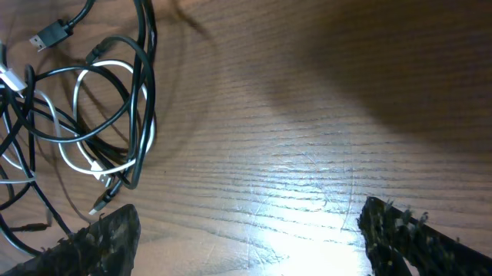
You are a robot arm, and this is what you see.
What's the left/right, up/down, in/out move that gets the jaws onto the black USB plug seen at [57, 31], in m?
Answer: left: 0.169; up: 0.065; forward: 0.169
